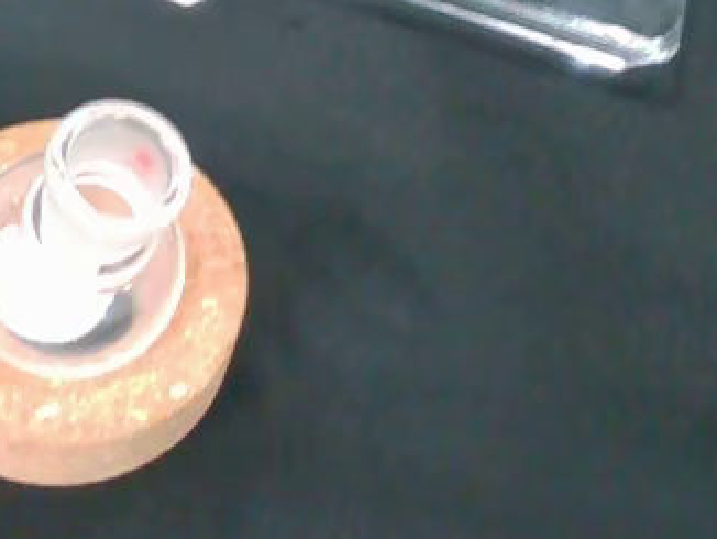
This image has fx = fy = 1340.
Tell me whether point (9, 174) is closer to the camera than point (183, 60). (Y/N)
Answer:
Y
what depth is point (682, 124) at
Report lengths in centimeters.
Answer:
about 38.9 centimeters
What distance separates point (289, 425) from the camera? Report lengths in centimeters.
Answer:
about 32.3 centimeters
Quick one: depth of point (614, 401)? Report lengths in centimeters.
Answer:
about 34.5 centimeters
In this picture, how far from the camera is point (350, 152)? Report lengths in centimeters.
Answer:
about 36.0 centimeters
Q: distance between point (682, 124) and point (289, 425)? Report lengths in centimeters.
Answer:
about 15.1 centimeters
